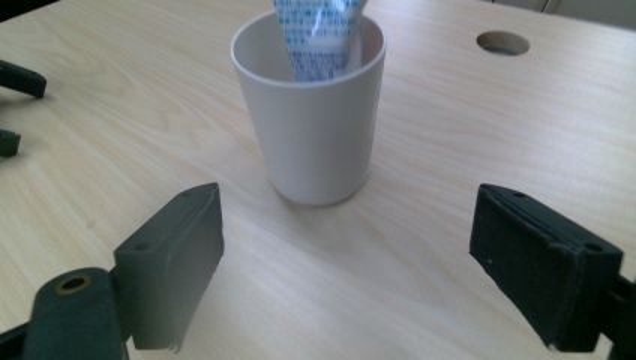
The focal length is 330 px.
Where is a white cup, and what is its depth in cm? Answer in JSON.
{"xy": [314, 116], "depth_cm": 14.8}
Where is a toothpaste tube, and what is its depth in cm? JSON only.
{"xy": [318, 21], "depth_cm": 13.0}
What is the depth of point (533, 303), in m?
0.074
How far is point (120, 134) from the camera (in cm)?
27.2
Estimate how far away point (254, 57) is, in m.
0.181
